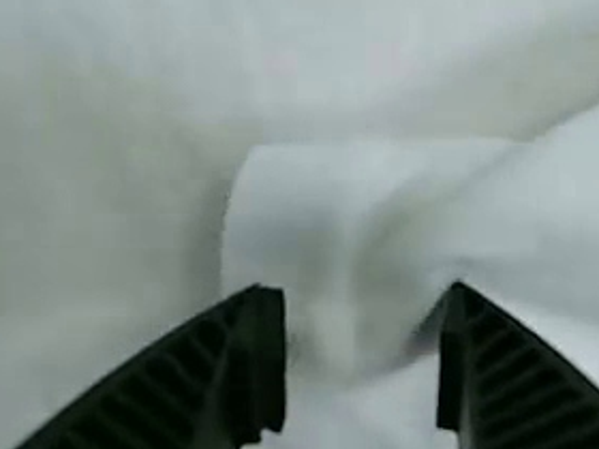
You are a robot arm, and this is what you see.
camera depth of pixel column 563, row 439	10 cm
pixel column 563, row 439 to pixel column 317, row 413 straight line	6 cm
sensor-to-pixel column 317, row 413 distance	15 cm
